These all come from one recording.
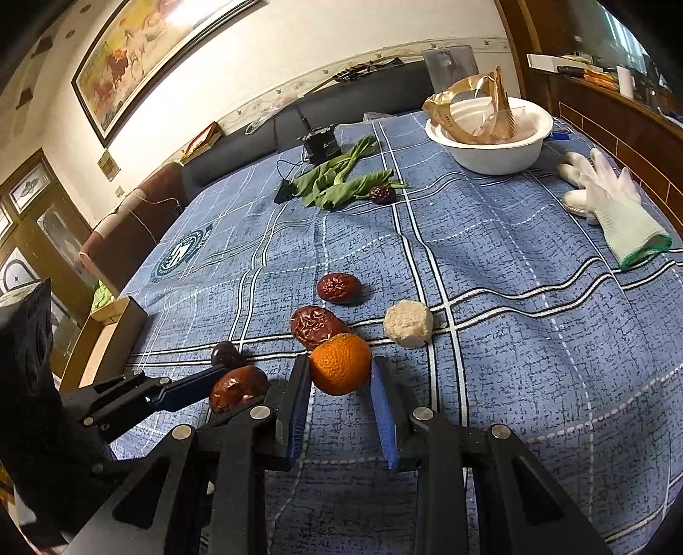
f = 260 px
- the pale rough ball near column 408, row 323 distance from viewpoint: 0.14 meters.
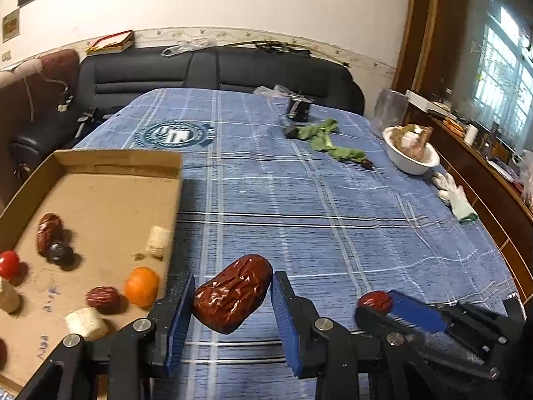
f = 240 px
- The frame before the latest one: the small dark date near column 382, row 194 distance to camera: 0.24 meters.
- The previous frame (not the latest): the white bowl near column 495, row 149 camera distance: 0.17 meters.
